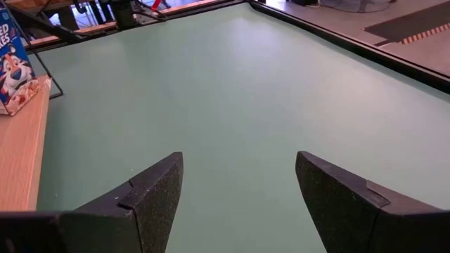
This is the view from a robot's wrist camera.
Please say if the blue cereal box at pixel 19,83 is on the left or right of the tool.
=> For the blue cereal box at pixel 19,83, it's left.
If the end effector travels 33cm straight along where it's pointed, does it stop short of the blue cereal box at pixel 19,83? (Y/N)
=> N
